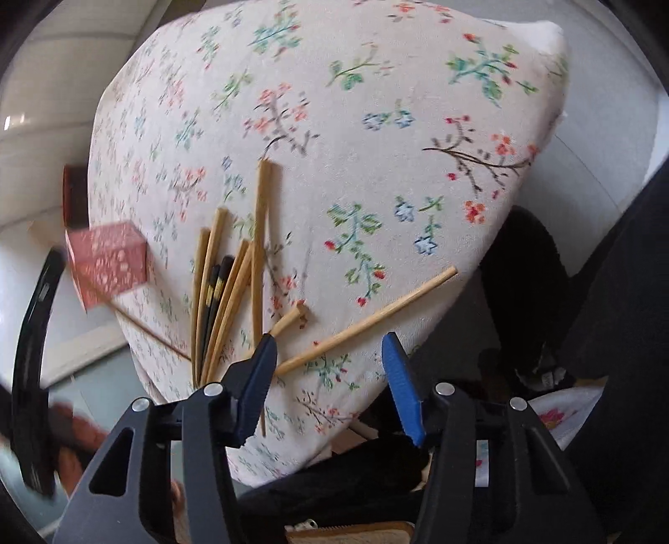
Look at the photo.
Q1. Quick one: how much further out is the surface at column 241, row 144 than the surface at column 178, row 415? No need to be exact.
A1. 9 centimeters

Q2. Quick one: how much further out is the surface at column 330, row 111 than the surface at column 422, row 424? No need to be exact.
A2. 5 centimeters

Q3. Quick one: how much further out is the surface at column 240, row 456 than the surface at column 417, row 277? No need to be exact.
A3. 19 centimeters

Q4. Estimate how far from the lens the surface at column 386, row 233 is. No need to be exact.
A4. 13 centimeters

